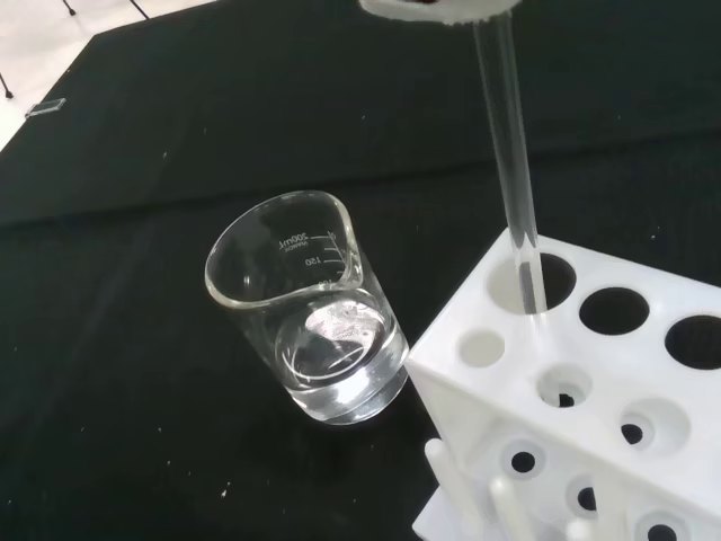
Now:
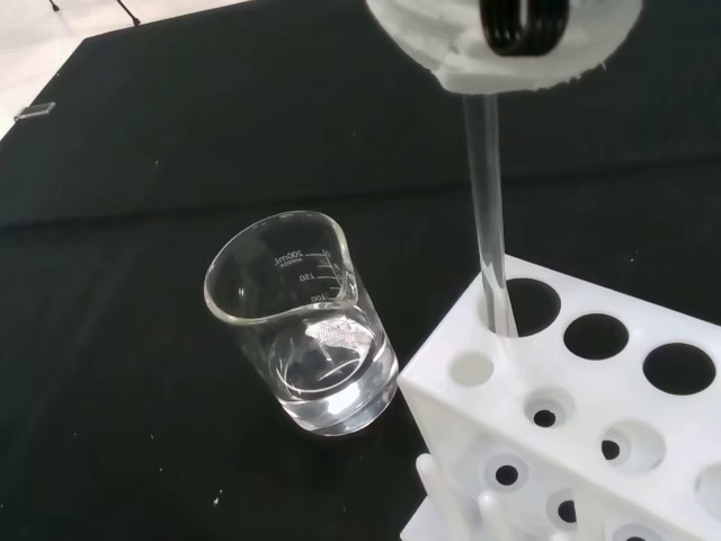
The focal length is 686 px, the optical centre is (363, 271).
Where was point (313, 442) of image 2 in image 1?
[323, 432]
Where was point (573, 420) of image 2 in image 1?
[591, 400]
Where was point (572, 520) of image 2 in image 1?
[593, 508]
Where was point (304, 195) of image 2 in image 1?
[313, 182]
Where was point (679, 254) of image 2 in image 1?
[703, 229]
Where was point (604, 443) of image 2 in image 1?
[625, 426]
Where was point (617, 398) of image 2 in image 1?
[638, 375]
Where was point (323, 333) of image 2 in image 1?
[331, 318]
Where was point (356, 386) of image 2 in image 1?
[365, 372]
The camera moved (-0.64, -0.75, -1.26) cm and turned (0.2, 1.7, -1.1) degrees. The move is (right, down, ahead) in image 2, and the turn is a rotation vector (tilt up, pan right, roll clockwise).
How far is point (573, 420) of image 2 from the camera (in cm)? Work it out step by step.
In image 1: (591, 400)
Lens distortion: small
Without the rotation = (591, 400) rotated by (-0.2, -1.7, 1.1) degrees = (566, 405)
Shift in y = 405 - 420 = -15 px
Pixels from centre = 405 - 271 = 134 px
Depth = (focal length × move down - pixels from centre × move ahead) / shift = (686 × (-0.75) - 134 × (-1.26)) / (-15) = (-514.5 - (-168.84)) / (-15) = -345.66 / (-15) = 23.0 cm
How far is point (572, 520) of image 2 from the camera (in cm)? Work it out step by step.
In image 1: (593, 508)
Lens distortion: small
Without the rotation = (593, 508) rotated by (-0.2, -1.7, 1.1) degrees = (566, 513)
Shift in y = 513 - 520 = -7 px, too small to triangulate
Depth by eye ≈ 28.5 cm
